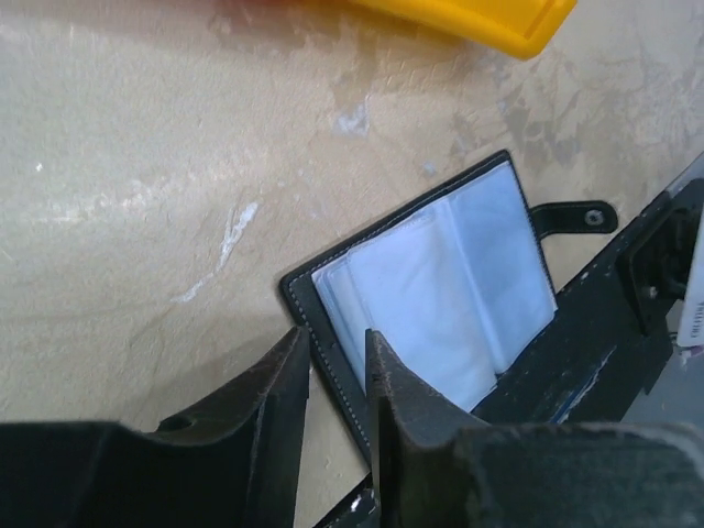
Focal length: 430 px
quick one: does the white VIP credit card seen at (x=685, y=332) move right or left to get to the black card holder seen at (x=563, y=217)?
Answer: left
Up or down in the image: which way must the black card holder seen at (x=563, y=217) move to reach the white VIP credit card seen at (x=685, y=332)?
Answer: down
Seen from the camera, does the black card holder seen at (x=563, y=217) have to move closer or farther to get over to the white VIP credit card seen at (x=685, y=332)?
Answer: farther
